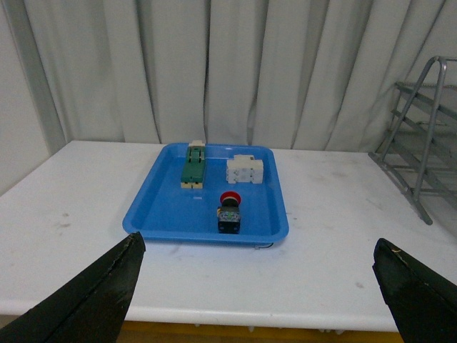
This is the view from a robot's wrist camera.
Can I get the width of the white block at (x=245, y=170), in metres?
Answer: 0.075m.
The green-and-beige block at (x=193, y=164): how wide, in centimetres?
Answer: 4.5cm.
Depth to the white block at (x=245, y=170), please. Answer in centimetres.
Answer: 59.2cm.
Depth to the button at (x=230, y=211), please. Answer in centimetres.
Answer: 47.5cm.
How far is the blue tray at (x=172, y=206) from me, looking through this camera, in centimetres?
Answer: 53.5cm.
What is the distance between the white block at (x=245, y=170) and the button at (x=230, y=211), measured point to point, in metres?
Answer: 0.140m.
